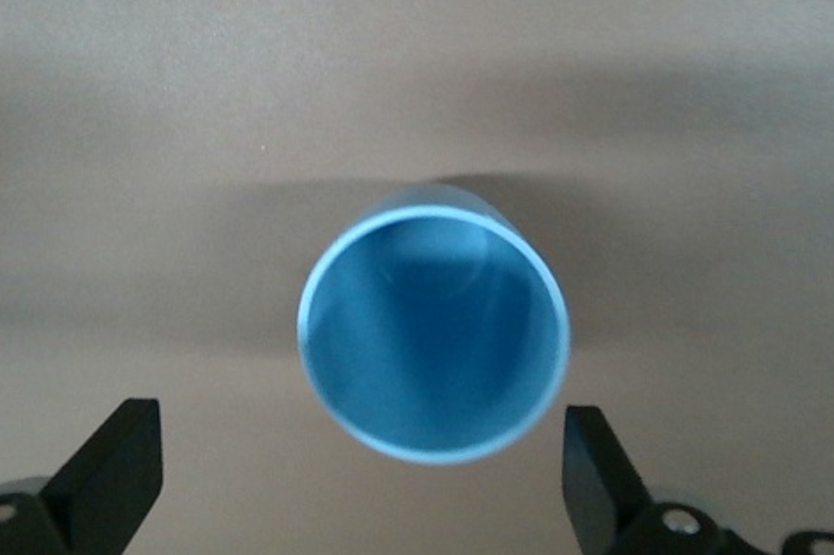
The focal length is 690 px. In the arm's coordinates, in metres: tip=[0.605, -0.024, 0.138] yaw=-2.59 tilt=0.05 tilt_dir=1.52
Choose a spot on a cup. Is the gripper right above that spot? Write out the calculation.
Cup: pixel (433, 322)
Going straight down, the gripper lands at: (391, 291)
Gap right in the picture ≈ 0.017 m
Gap up in the picture ≈ -0.012 m
Picture right, in the arm's axes = (cos(yaw), sin(yaw)) = (cos(-2.59), sin(-2.59)) = (-0.852, -0.524)
Picture up, in the arm's axes = (-sin(yaw), cos(yaw)) = (0.524, -0.852)
Move = gap right × picture right + gap up × picture up = 0.017 × (-0.852, -0.524) + (-0.012) × (0.524, -0.852) = (-0.021, 0.001) m
Goal = tip + move = (0.605, -0.024) + (-0.021, 0.001) = (0.584, -0.023) m
Distance to move = √((-0.021)² + 0.001²) = 0.021 m
Lined up (within 0.02 m)? 0.021 ≥ 0.02, so no
